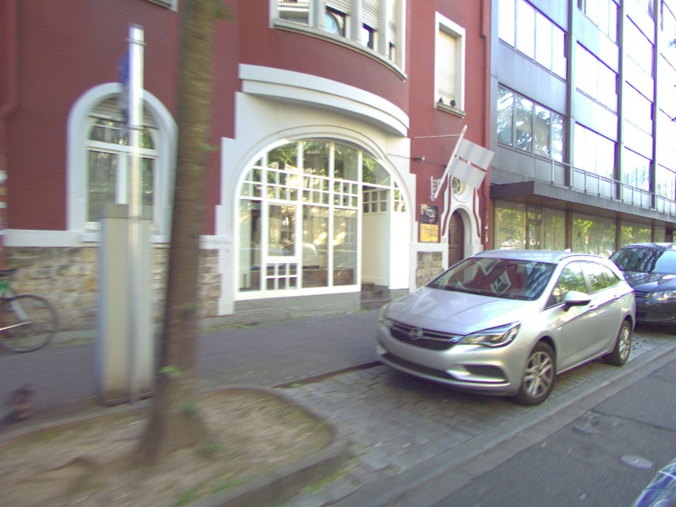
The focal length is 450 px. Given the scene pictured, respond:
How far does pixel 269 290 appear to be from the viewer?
26.5ft

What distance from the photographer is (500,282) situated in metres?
6.53

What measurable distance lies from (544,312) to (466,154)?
6609 millimetres

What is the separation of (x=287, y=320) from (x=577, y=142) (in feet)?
59.4

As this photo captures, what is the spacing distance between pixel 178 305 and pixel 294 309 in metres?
2.30

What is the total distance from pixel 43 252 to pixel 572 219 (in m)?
17.7

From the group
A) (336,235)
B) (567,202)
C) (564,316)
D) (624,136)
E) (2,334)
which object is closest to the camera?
(564,316)

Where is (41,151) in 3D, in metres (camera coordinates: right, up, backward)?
(-3.83, 1.27, -5.56)

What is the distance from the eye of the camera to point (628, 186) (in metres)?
22.5

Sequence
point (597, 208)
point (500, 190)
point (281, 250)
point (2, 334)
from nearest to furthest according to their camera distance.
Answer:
point (2, 334)
point (281, 250)
point (500, 190)
point (597, 208)

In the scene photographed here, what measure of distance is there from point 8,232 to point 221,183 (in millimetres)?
3062

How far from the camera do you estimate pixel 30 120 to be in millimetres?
5457

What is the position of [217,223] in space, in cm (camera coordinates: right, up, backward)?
(-201, 48, -737)

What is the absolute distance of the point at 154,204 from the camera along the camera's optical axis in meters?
6.80

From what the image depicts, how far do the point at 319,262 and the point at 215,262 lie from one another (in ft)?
11.5

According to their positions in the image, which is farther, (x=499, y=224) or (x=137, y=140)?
(x=499, y=224)

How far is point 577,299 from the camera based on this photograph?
497cm

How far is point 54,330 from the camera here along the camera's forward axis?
5464mm

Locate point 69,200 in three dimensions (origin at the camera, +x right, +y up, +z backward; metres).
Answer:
(-3.61, 0.69, -5.81)

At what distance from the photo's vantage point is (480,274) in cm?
665

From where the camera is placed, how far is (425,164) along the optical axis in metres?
11.2

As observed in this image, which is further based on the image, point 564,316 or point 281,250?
point 281,250

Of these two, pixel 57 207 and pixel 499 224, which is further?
pixel 499 224
